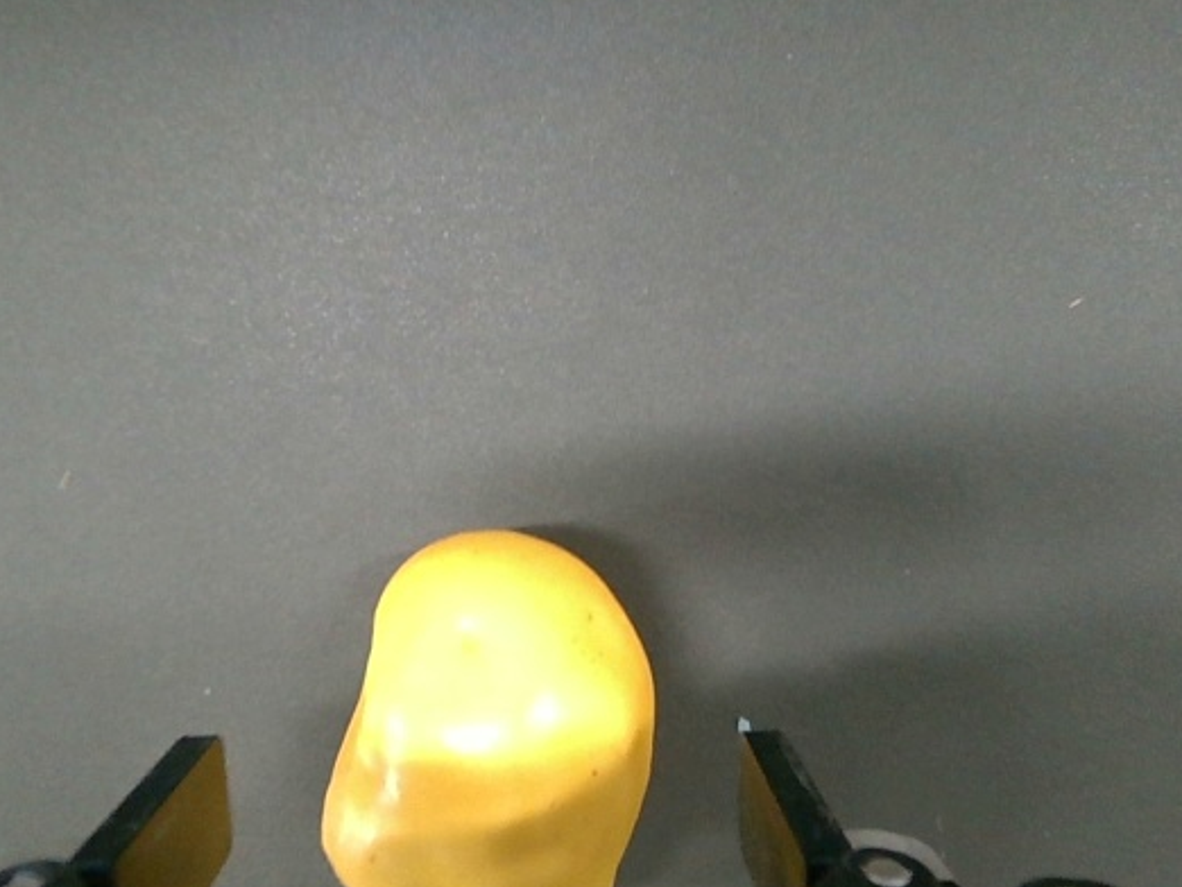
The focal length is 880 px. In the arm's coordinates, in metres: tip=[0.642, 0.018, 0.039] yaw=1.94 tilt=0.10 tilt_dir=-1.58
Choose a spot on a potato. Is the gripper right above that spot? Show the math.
Potato: at (492, 781)
Where the gripper would land: (486, 791)
Offset right in the image ≈ 0.003 m
Offset up in the image ≈ 0.008 m
Image right, in the arm's axes = (cos(yaw), sin(yaw)) = (cos(1.94), sin(1.94)) = (-0.361, 0.933)
Image up, in the arm's axes = (-sin(yaw), cos(yaw)) = (-0.933, -0.361)
Move = offset right × image right + offset up × image up = 0.003 × (-0.361, 0.933) + 0.008 × (-0.933, -0.361) = (-0.009, 0.000) m
Goal = tip + move = (0.642, 0.018) + (-0.009, 0.000) = (0.633, 0.018) m
Distance to move = √((-0.009)² + 0.000²) = 0.009 m
Lined up (within 0.02 m)? 0.009 < 0.02, so yes
